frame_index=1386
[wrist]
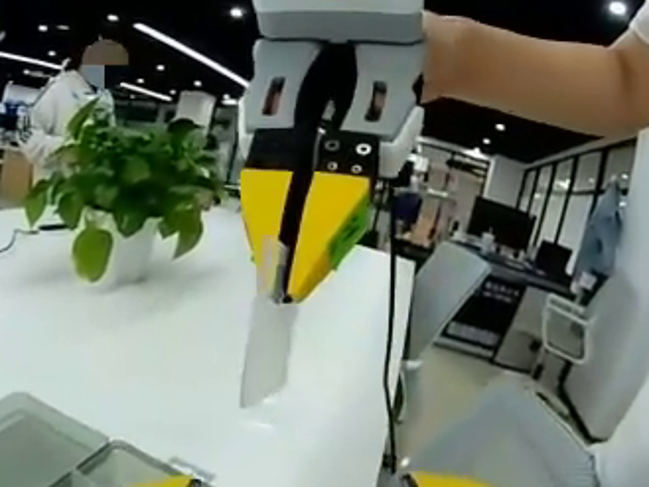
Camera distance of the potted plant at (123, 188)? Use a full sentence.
The potted plant at (123, 188) has a depth from the camera of 61.8 centimeters.
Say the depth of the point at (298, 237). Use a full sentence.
The point at (298, 237) lies at roughly 14.2 centimeters from the camera.
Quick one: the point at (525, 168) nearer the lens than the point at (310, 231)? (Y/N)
N
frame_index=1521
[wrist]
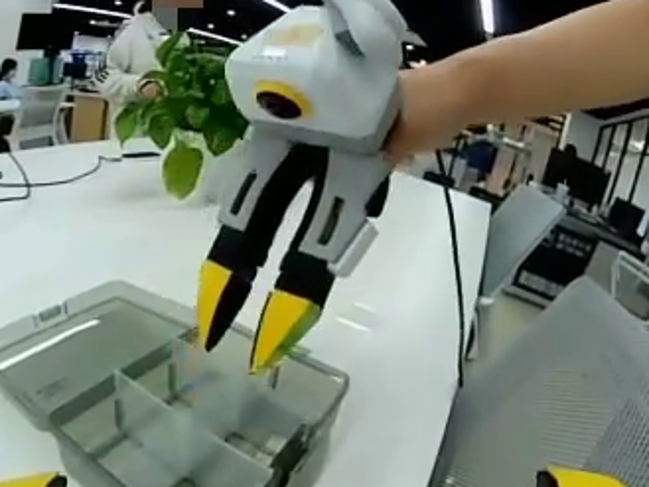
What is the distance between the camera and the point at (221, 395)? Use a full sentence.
The depth of the point at (221, 395) is 28.9 centimeters.
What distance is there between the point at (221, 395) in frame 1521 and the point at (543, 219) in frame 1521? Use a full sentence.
Taking depth into account, the point at (221, 395) in frame 1521 and the point at (543, 219) in frame 1521 are 109.0 centimeters apart.
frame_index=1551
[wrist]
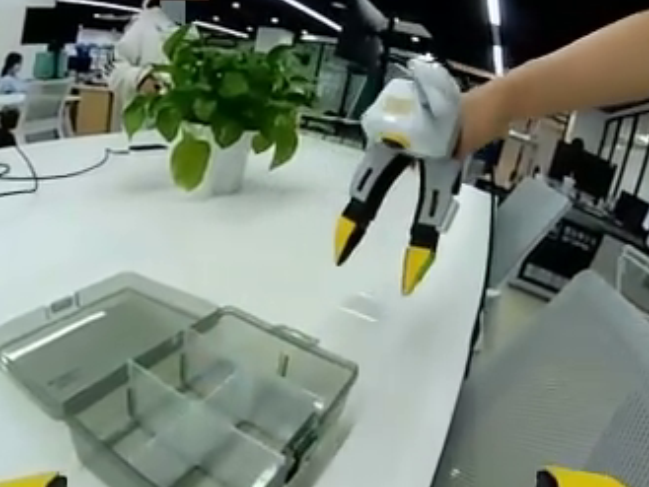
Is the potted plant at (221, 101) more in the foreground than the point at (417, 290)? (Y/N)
N
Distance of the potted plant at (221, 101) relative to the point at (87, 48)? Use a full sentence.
The point at (87, 48) and the potted plant at (221, 101) are 518.9 centimeters apart.
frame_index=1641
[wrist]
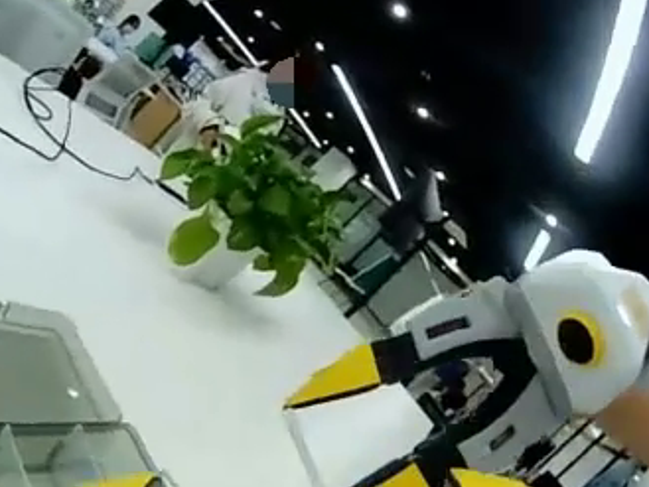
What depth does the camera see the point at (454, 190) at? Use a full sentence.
From the lens, the point at (454, 190) is about 530.5 centimeters away.
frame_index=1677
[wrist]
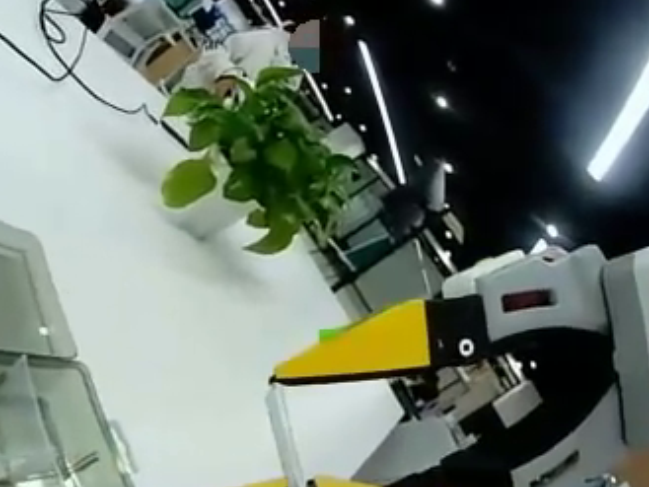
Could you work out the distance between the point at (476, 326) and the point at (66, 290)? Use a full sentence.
Taking depth into account, the point at (476, 326) and the point at (66, 290) are 33.6 centimeters apart.
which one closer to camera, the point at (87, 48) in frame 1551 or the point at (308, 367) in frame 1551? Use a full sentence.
From the camera's viewpoint, the closer of the point at (87, 48) in frame 1551 and the point at (308, 367) in frame 1551 is the point at (308, 367) in frame 1551.
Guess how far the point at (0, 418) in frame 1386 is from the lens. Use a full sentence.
The camera sees the point at (0, 418) in frame 1386 at a depth of 24.2 centimeters.
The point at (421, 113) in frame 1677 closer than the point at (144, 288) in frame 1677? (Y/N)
N
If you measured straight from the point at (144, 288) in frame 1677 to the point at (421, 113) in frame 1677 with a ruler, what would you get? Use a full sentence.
As the crow flies, the point at (144, 288) in frame 1677 to the point at (421, 113) in frame 1677 is 518.1 centimeters.
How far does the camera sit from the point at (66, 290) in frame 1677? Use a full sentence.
The distance from the camera to the point at (66, 290) in frame 1677 comes out to 31.6 centimeters.
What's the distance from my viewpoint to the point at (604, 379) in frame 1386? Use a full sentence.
The point at (604, 379) in frame 1386 has a depth from the camera of 198.3 centimeters.
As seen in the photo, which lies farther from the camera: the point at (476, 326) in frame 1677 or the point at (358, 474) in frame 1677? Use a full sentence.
Comparing how far the point at (476, 326) in frame 1677 and the point at (358, 474) in frame 1677 are from the camera, the farther is the point at (358, 474) in frame 1677.
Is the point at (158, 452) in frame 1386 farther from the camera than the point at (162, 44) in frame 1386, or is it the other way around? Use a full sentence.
Comparing the point at (162, 44) in frame 1386 and the point at (158, 452) in frame 1386, the more distant object is the point at (162, 44) in frame 1386.
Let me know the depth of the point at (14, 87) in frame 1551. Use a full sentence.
The distance from the camera to the point at (14, 87) in frame 1551 is 268.8 centimeters.
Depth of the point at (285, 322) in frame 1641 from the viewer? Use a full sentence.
The z-distance from the camera to the point at (285, 322) in frame 1641 is 101.1 centimeters.
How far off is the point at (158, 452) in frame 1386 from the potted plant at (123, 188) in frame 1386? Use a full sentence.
The direct distance between the potted plant at (123, 188) in frame 1386 and the point at (158, 452) in frame 1386 works out to 45.3 centimeters.
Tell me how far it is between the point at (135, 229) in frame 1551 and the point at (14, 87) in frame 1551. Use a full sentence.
The distance of the point at (135, 229) in frame 1551 from the point at (14, 87) in frame 1551 is about 350.6 centimeters.
